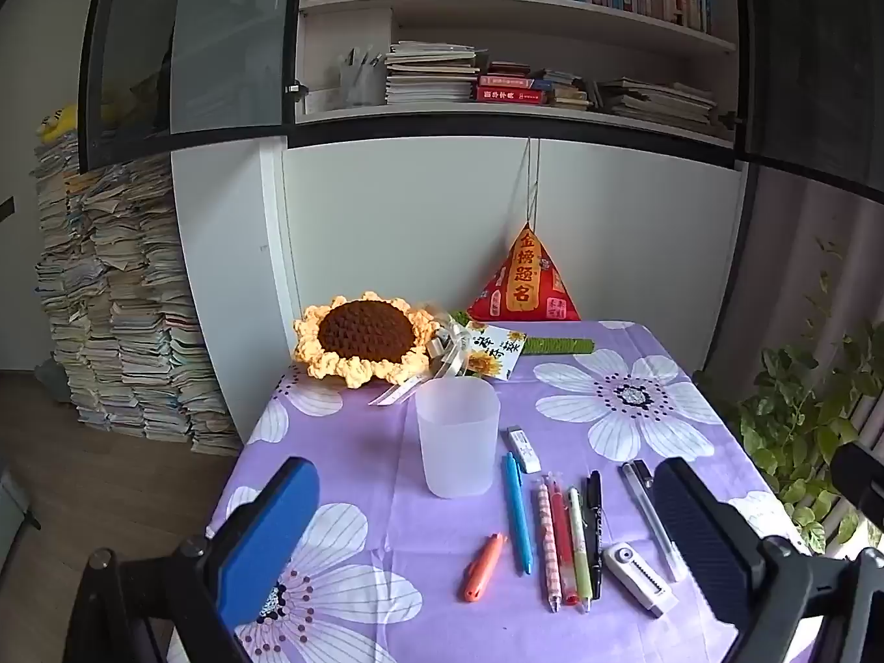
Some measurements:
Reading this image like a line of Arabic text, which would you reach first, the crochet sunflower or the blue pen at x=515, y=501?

the blue pen

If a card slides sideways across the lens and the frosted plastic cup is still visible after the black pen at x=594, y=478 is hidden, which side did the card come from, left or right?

right

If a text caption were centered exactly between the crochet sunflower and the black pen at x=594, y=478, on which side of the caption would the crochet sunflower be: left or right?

left

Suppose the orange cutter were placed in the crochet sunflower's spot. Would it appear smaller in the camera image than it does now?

yes

